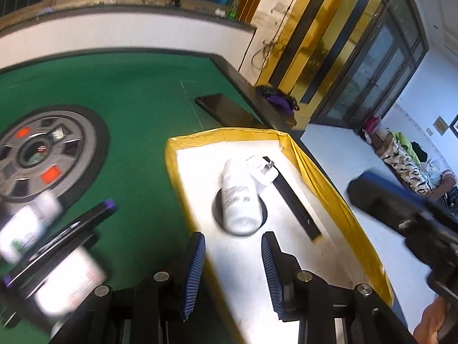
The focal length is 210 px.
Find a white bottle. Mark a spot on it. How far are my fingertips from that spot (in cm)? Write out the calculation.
Where the fingertips would meet: at (232, 238), depth ≈ 13.1 cm
White bottle: at (241, 208), depth ≈ 18.7 cm
Ahead = object depth - fingertip depth = 18.7 - 13.1 = 5.6 cm
Right of the fingertips ≈ 0.9 cm
Down from the fingertips ≈ -1.4 cm
Straight-line distance = sqrt(ahead^2 + right^2 + down^2) = sqrt(5.6^2 + 0.9^2 + (-1.4)^2) = 5.8 cm
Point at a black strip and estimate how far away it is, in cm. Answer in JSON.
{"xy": [282, 185], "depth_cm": 28.3}
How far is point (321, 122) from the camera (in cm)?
260.2
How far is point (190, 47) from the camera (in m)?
1.10
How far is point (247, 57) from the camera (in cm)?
134.8
